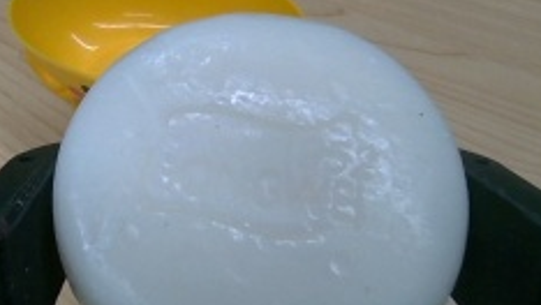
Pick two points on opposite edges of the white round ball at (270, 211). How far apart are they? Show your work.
True span ≈ 6.2 cm
Edge pixels: (54, 211), (468, 211)
Apparent span = 468 − 54 = 414 px
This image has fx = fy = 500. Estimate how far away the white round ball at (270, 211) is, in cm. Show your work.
Depth = focal length × true span ÷ apparent span = 500 × 6.2 ÷ 414 = 7.5 cm
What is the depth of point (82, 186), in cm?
7.5
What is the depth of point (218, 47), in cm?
8.0
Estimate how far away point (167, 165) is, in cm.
7.4
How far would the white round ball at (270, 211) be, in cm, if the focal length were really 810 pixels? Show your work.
Depth = focal length × true span ÷ apparent span = 810 × 6.2 ÷ 414 = 12.1 cm
